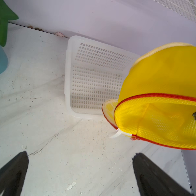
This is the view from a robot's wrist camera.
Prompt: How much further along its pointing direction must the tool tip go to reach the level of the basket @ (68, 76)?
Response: 26.5 cm

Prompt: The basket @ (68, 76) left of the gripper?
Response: yes

